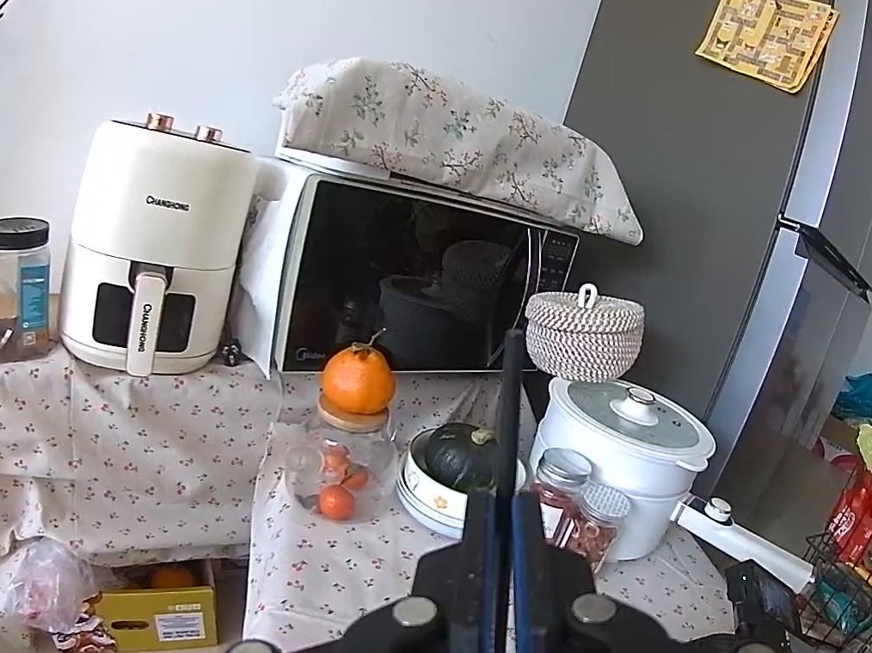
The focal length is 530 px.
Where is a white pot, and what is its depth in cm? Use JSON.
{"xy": [641, 442], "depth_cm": 59.4}
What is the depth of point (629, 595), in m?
0.597
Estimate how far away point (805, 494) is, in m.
1.863
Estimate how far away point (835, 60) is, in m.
0.628
